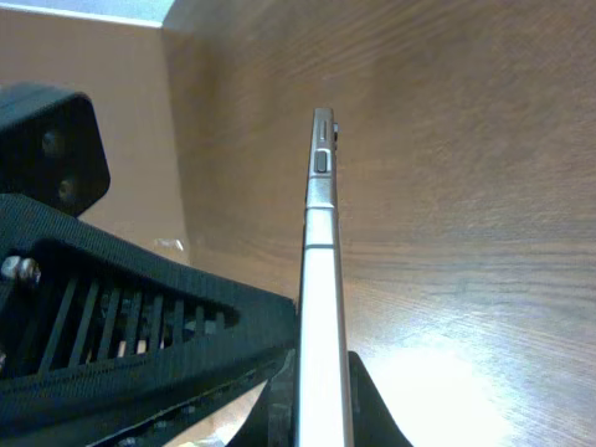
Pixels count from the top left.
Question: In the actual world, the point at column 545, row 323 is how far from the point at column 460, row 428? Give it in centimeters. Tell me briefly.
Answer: Looks like 10.7 centimetres.

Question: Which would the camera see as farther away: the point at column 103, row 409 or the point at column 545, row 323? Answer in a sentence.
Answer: My answer is the point at column 545, row 323.

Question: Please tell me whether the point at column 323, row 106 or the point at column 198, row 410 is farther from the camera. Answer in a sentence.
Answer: That would be the point at column 323, row 106.

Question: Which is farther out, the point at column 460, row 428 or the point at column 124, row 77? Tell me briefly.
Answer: Farther: the point at column 124, row 77

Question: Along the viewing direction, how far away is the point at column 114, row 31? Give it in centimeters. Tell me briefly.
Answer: 75.4 centimetres from the camera.

